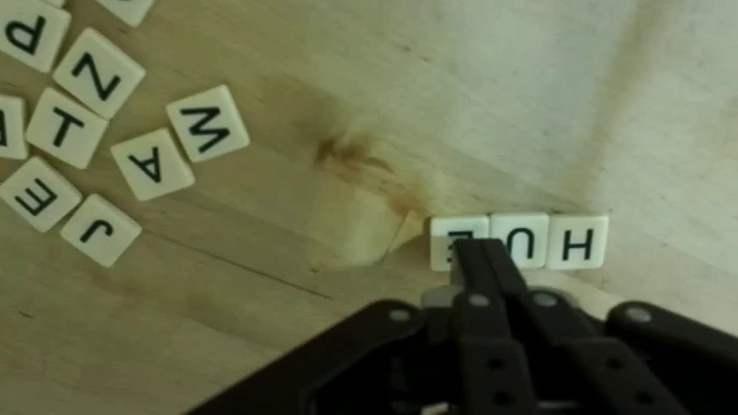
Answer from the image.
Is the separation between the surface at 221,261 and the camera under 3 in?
no

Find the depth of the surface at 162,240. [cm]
around 19 cm

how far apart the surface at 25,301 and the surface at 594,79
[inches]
around 8 in

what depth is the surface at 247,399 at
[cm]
around 9 cm

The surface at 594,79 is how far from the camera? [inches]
around 6 in

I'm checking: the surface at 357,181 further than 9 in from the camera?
no

